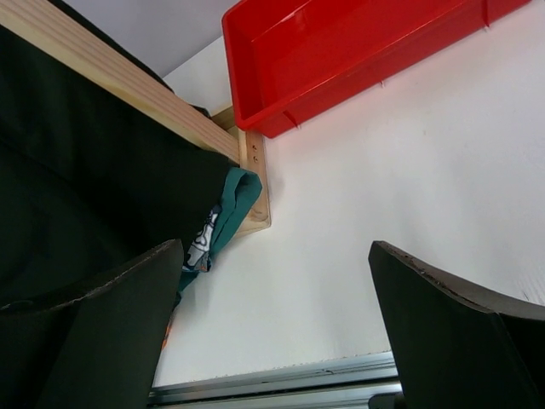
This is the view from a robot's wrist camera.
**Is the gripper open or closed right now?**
Open, jaws apart

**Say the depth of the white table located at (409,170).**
17.2 in

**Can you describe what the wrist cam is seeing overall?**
The camera looks down at a white surface with a red plastic tray near the top and a wooden frame on the left. Dark fabric with a teal edge lies against the frame. Two dark gripper jaws show at the bottom, with a metal rail between them.

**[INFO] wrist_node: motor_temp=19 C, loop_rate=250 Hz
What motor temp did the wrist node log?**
The wrist node logged a motor temp of 19 C.

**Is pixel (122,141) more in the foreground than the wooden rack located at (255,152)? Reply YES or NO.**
YES

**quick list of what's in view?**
Red tray, wooden frame, dark and teal fabric, white surface, metal rail, gripper jaws

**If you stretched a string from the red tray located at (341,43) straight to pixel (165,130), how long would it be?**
13.3 in

